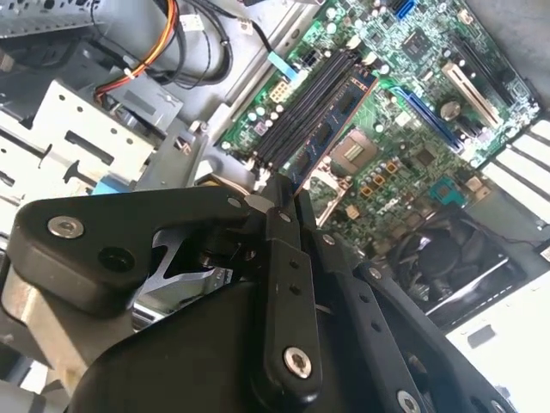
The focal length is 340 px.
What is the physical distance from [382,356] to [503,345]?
1.175ft

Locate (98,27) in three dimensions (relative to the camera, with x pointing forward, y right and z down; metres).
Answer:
(0.294, -0.154, -0.156)

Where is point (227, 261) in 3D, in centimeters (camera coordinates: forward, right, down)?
(11.0, -1.5, 1.8)

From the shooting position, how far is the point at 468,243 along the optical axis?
1.007 ft

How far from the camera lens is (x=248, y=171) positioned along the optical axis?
382 millimetres

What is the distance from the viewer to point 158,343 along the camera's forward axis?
0.061 metres

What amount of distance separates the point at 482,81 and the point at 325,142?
0.272 m

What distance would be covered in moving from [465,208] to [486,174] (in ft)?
0.161

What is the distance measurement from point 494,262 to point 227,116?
0.276m

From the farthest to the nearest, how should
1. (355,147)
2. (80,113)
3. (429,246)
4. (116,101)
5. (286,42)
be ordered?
(355,147) > (429,246) > (286,42) > (116,101) > (80,113)

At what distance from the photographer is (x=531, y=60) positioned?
294mm

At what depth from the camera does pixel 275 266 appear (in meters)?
0.085

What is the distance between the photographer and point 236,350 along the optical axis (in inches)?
2.66

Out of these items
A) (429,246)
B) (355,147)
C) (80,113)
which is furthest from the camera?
(355,147)

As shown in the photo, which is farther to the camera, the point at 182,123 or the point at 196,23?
the point at 182,123

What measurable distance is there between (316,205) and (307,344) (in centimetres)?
33.6

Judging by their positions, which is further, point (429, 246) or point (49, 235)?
point (429, 246)

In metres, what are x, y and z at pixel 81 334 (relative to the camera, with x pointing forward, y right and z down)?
(0.062, -0.036, 0.024)

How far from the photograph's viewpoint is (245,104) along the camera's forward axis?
0.343 meters

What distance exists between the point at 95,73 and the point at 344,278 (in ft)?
0.929

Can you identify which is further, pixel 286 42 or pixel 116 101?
pixel 286 42

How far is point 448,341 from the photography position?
9.2 cm

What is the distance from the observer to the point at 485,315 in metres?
0.279
